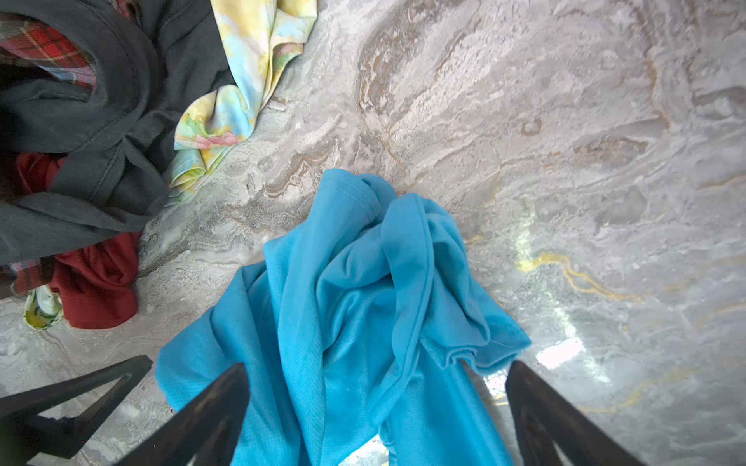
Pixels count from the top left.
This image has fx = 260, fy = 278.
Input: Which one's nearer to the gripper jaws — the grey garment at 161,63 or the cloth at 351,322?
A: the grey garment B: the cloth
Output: B
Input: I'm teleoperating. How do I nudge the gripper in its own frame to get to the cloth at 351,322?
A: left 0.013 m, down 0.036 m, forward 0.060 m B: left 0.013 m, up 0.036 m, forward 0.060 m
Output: A
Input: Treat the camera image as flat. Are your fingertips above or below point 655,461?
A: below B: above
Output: B
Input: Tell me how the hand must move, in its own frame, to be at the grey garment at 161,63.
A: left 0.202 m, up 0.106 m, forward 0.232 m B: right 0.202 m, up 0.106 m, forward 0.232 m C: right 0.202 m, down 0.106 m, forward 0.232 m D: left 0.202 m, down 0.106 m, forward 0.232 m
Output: A
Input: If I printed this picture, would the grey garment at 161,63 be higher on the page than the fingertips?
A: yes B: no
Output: A
